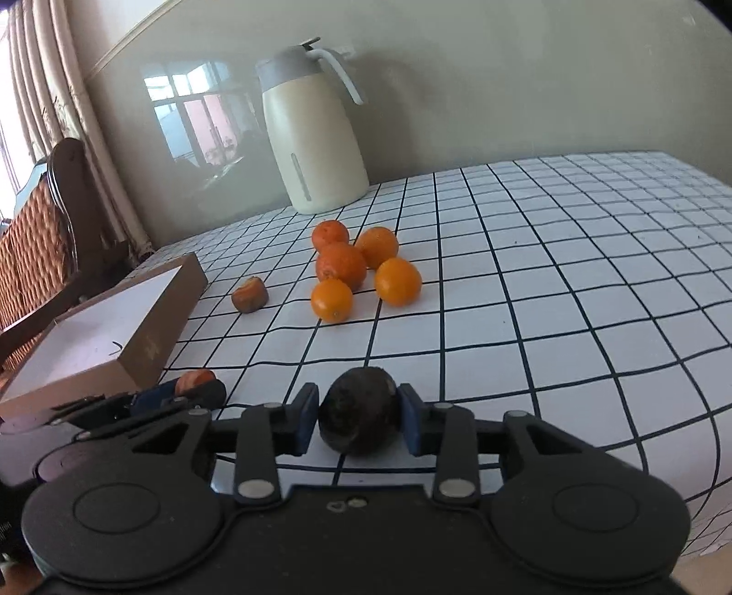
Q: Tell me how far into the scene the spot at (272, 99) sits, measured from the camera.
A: 16.9 inches
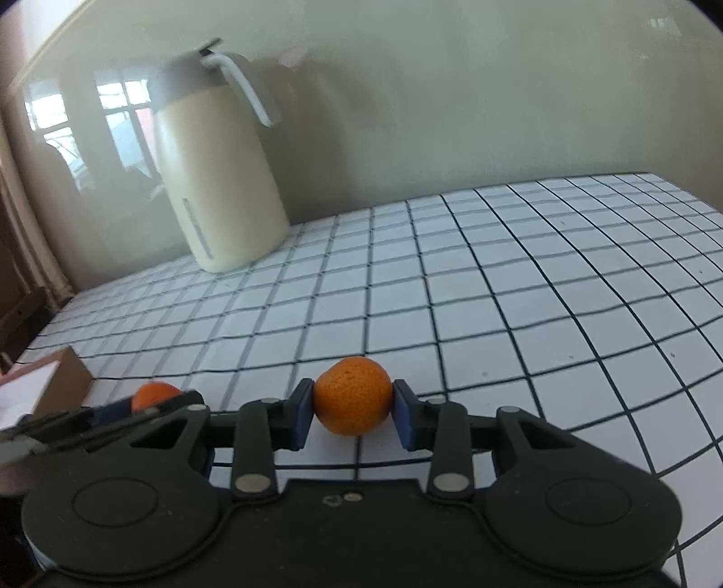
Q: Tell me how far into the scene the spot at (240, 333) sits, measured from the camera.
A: 10.8 inches
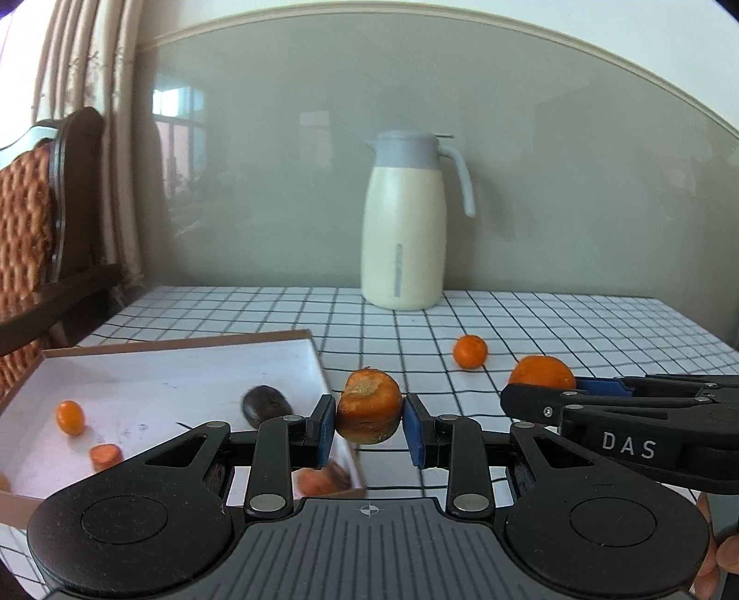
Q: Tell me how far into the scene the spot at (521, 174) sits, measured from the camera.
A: 23.2 inches
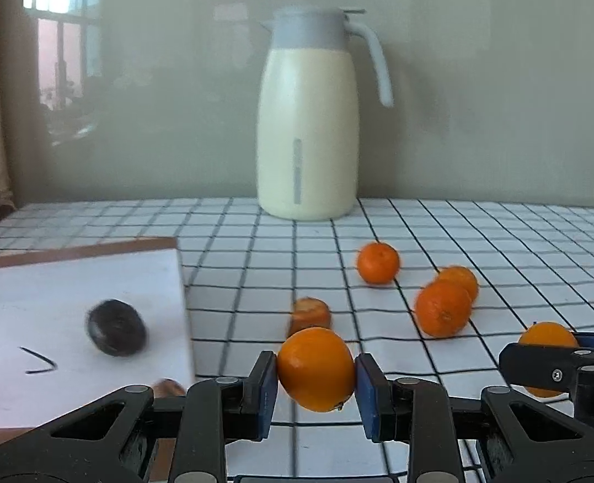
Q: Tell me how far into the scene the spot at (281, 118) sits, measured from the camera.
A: 18.9 inches
